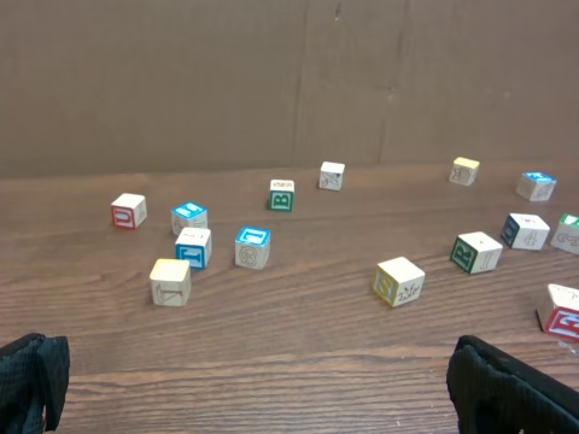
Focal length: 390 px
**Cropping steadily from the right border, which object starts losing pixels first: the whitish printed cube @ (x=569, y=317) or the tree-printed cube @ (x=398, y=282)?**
The whitish printed cube.

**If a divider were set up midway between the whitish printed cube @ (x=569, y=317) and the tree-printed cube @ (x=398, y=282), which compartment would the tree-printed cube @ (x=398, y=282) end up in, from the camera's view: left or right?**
Left.

